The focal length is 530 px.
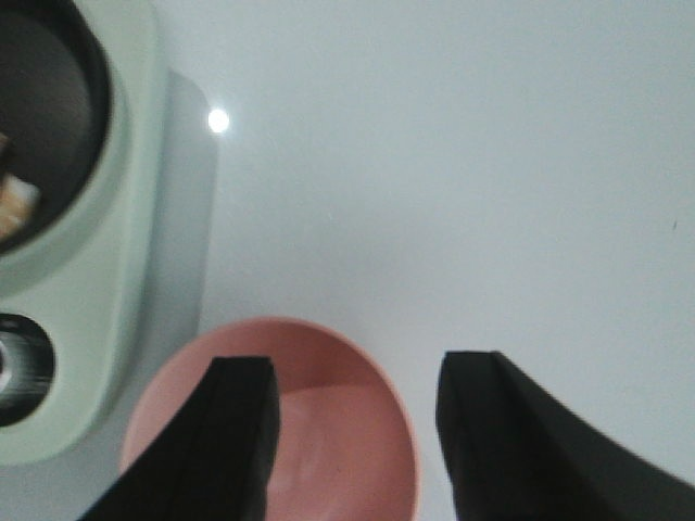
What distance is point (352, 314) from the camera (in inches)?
12.04

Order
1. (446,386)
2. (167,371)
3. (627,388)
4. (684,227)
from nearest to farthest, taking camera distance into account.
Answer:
1. (446,386)
2. (167,371)
3. (627,388)
4. (684,227)

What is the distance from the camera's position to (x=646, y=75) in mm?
344

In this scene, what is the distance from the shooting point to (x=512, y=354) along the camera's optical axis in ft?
1.000

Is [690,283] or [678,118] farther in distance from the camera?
[678,118]

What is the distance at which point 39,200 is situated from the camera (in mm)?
259

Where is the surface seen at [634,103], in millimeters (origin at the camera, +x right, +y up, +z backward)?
(183, 91, -340)

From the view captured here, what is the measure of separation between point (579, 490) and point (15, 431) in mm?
254

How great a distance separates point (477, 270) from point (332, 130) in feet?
0.407

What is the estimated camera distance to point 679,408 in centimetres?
29.7

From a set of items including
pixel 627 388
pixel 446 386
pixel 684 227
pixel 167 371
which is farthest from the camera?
pixel 684 227

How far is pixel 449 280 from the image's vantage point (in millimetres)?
314

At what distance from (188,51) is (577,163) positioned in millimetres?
257

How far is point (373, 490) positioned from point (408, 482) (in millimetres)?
26

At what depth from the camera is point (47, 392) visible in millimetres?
245

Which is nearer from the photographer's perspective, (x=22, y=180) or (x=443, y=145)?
(x=22, y=180)

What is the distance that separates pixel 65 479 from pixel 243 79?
0.255m

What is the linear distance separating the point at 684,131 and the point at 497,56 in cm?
12.4

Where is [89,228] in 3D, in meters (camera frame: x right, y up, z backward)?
(-0.124, 0.009, -0.261)

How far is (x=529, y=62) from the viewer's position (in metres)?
0.347

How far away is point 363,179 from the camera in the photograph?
328 mm

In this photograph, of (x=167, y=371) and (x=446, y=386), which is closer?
(x=446, y=386)

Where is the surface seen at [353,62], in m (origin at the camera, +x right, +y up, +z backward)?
(0.006, 0.121, -0.348)
